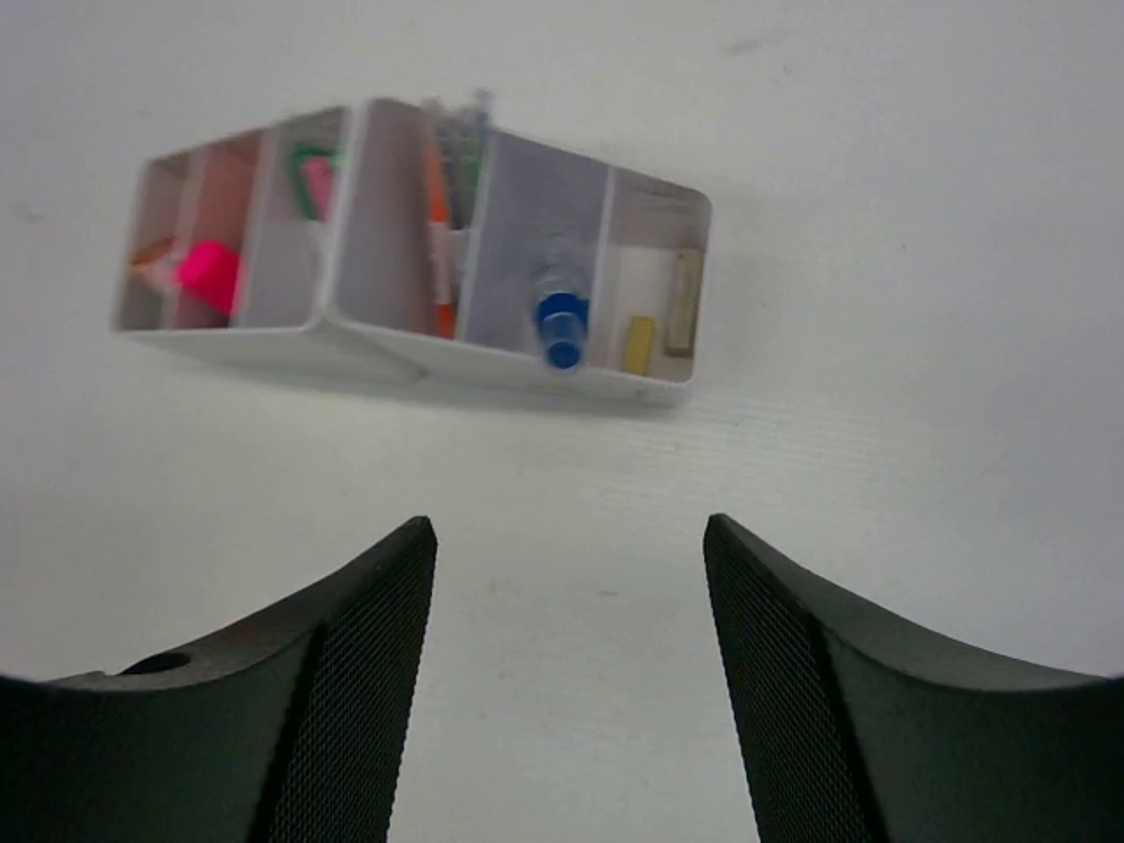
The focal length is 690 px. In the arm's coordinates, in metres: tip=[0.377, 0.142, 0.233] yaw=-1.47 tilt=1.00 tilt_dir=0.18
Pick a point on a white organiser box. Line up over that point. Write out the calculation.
White organiser box: at (334, 299)
Where the gripper would land: (628, 515)
Offset right in the image ≈ -0.105 m
Offset up in the image ≈ 0.083 m
Image right, in the arm's axes = (cos(yaw), sin(yaw)) = (cos(-1.47), sin(-1.47)) = (0.101, -0.995)
Image up, in the arm's axes = (-sin(yaw), cos(yaw)) = (0.995, 0.101)
Move = offset right × image right + offset up × image up = -0.105 × (0.101, -0.995) + 0.083 × (0.995, 0.101) = (0.072, 0.113) m
Target = tip + move = (0.377, 0.142) + (0.072, 0.113) = (0.449, 0.255) m
Length of the move = √(0.072² + 0.113²) = 0.134 m
Lined up before moving (within 0.02 m)? 0.134 ≥ 0.02, so no
